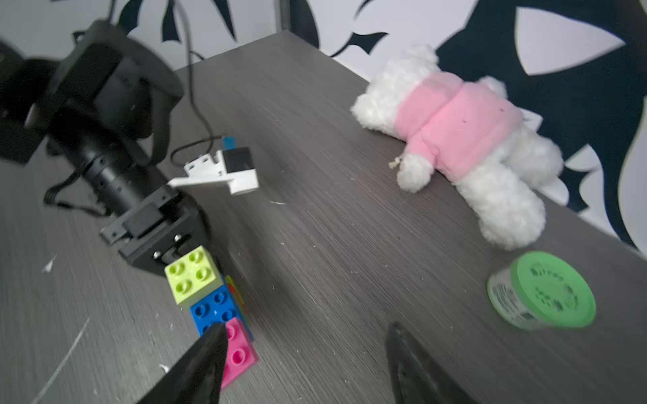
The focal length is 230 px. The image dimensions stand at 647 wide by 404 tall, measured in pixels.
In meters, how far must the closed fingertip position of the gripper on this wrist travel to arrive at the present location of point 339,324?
0.175

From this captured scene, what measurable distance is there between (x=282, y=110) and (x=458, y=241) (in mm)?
364

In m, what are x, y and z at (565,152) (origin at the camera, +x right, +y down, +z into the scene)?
(0.370, -0.070, 0.329)

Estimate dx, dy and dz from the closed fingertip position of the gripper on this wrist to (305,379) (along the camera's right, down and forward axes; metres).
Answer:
(-0.006, 0.112, 0.129)

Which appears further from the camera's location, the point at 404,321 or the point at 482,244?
the point at 482,244

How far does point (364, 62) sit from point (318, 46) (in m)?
0.157

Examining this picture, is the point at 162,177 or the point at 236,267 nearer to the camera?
the point at 162,177

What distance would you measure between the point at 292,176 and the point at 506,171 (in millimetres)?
287

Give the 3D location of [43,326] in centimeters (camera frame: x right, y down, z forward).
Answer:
(-29.2, 12.5, 24.6)

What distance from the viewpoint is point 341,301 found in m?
0.263

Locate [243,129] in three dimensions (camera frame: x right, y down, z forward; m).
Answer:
(-0.124, -0.126, 0.413)

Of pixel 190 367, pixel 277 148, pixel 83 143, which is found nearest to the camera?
pixel 190 367

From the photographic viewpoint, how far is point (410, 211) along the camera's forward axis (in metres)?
0.327

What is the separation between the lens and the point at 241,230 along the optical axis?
308mm

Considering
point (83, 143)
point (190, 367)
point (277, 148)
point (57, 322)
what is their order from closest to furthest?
point (190, 367) < point (83, 143) < point (57, 322) < point (277, 148)

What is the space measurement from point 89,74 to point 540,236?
52.1cm

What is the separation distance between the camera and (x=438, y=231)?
311 mm

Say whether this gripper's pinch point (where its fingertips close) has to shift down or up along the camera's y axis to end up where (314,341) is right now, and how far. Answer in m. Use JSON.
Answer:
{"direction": "down", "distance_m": 0.086}

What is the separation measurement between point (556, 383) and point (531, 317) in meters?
0.068

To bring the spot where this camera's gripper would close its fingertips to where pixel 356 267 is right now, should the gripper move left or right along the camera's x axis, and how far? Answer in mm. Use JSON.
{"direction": "right", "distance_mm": 55}

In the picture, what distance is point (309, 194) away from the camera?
34.1 centimetres

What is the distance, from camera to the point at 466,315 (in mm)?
258

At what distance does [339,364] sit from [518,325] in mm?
198

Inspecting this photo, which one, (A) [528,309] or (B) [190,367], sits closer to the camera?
(B) [190,367]

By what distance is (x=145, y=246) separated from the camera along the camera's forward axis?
195mm

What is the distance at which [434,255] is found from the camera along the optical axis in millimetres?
293

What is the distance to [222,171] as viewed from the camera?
239 mm
